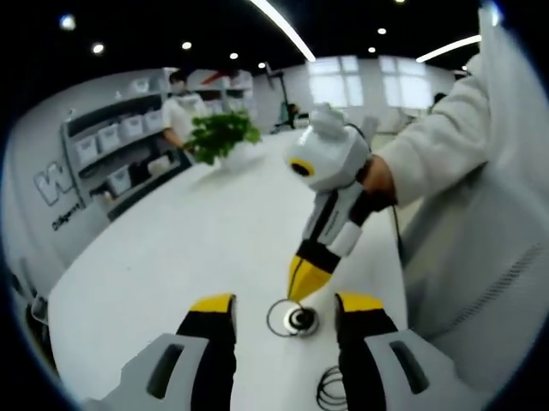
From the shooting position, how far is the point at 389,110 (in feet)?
12.377

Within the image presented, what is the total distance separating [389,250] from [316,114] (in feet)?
0.798

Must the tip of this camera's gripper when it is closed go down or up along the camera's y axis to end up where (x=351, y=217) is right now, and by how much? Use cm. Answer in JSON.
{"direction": "up", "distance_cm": 5.1}

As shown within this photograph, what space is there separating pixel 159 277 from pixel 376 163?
0.426m

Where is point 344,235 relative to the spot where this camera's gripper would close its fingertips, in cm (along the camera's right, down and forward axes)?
(5.3, -3.6, 3.8)

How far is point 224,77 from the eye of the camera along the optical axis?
8.931ft

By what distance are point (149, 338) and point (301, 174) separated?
339 mm

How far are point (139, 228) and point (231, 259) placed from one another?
0.479 metres

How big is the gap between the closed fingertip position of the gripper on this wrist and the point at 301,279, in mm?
53

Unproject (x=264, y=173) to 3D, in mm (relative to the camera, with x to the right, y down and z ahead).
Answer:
(-65, -144, 706)

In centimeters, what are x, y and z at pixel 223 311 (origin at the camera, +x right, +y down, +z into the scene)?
(-3.1, 5.4, 8.3)

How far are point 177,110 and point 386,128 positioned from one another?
16.225 ft

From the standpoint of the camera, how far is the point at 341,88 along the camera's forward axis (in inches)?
154.43

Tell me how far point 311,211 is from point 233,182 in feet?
1.294

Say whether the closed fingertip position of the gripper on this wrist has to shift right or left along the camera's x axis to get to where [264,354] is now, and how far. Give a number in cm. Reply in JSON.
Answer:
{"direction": "left", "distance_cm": 2.3}

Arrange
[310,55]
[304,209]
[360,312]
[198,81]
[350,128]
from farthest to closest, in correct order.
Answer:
[310,55] → [198,81] → [304,209] → [350,128] → [360,312]

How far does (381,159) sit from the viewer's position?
176mm

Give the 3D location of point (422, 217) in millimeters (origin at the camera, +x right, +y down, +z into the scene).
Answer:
(228, 13, 230)

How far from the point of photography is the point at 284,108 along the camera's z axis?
187.9cm

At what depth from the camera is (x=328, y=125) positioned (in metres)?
0.151

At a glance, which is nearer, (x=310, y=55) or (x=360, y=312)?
(x=360, y=312)

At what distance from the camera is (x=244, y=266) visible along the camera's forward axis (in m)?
0.304

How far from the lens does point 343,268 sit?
259 millimetres

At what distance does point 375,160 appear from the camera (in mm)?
176

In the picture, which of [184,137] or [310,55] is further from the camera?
[310,55]

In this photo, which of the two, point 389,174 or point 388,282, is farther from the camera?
point 388,282

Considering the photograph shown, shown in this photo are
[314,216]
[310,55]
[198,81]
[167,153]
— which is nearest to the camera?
[314,216]
